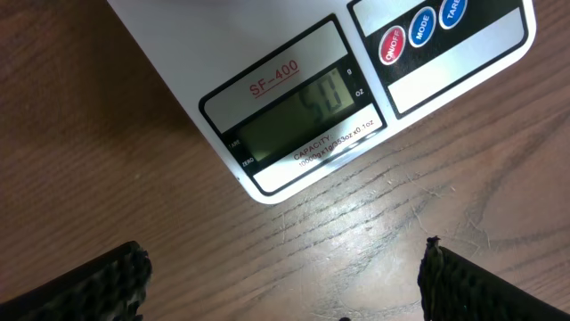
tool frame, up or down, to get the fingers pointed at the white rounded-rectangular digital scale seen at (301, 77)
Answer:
up
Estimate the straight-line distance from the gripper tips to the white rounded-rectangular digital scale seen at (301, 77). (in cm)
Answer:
7.6 cm
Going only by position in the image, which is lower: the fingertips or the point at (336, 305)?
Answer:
the point at (336, 305)
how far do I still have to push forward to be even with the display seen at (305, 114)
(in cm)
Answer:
5.6 cm
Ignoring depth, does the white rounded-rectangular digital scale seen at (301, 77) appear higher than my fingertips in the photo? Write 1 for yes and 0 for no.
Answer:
1
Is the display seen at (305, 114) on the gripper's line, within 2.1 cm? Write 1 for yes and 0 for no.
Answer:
0
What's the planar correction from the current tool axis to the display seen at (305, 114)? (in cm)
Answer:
right 0.9 cm and up 3.3 cm
